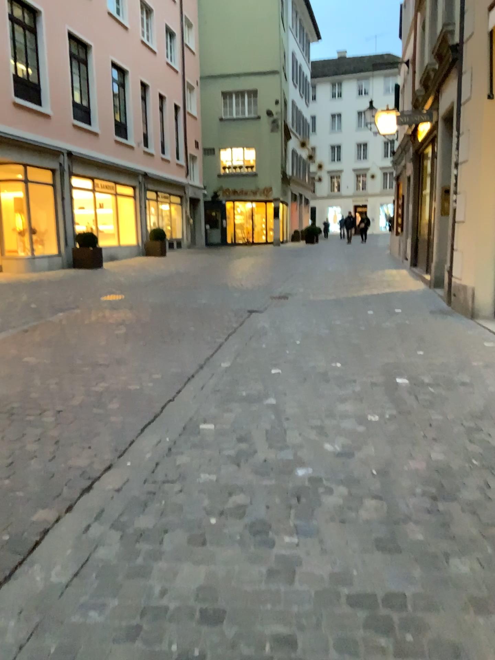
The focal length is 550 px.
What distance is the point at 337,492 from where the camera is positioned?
2523 mm

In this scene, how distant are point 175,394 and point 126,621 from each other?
88.7 inches

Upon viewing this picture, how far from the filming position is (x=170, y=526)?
2.30 metres

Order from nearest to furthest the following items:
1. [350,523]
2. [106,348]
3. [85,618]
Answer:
[85,618] < [350,523] < [106,348]

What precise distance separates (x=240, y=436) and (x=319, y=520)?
1009 millimetres

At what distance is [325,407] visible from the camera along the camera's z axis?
3633 mm

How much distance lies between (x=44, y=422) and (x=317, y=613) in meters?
2.26

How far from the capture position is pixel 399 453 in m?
2.91

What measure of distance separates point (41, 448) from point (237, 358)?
1.98m

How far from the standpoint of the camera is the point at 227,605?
1.80 m

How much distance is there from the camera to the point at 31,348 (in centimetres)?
474

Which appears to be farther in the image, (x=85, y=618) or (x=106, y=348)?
(x=106, y=348)

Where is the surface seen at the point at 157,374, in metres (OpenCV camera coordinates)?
(-0.71, 0.41, 4.35)

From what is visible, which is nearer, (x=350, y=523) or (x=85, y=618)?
(x=85, y=618)

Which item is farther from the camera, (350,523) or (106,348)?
(106,348)

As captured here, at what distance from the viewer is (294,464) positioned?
282 centimetres

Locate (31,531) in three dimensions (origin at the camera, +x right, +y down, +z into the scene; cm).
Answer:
(-90, 87, 229)

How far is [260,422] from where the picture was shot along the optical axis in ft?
11.2

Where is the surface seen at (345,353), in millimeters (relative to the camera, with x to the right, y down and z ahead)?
(850, 261, 4711)

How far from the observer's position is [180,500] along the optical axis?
2.51 meters

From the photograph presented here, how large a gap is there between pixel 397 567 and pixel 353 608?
0.94ft

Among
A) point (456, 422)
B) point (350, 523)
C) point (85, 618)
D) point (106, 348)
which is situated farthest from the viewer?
point (106, 348)

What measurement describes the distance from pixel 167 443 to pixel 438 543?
1.58 meters
